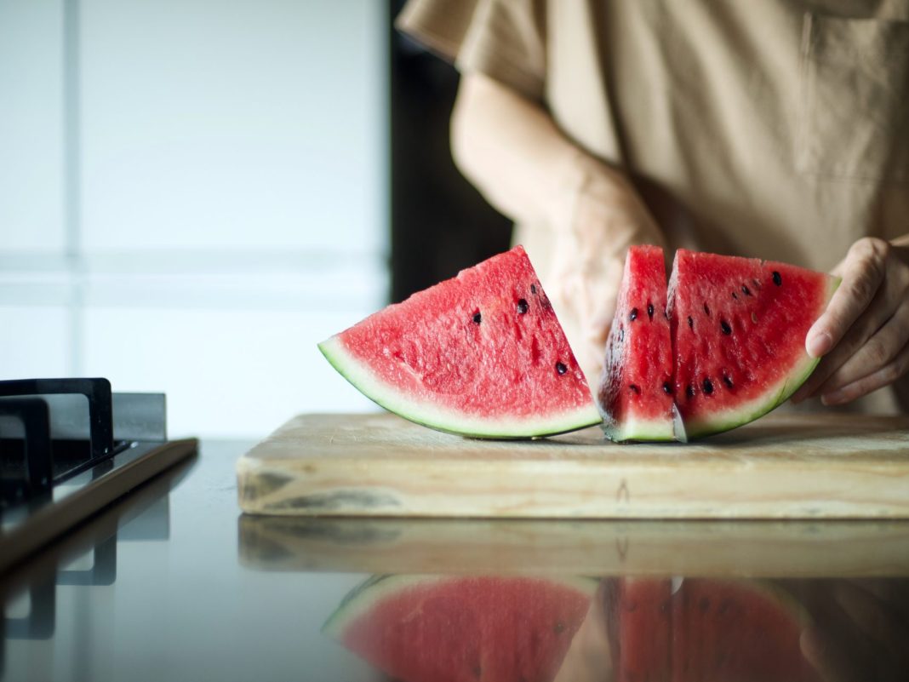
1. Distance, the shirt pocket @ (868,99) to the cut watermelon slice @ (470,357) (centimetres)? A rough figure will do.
The estimated distance from the cut watermelon slice @ (470,357) to the shirt pocket @ (868,99) is 40cm.
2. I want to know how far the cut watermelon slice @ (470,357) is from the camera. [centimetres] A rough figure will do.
From the viewpoint of this photo, the cut watermelon slice @ (470,357) is 85cm away.
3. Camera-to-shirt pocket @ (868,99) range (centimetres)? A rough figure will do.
The distance from the camera to the shirt pocket @ (868,99) is 104cm.
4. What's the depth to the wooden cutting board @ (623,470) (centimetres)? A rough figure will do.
The image puts the wooden cutting board @ (623,470) at a depth of 73cm.
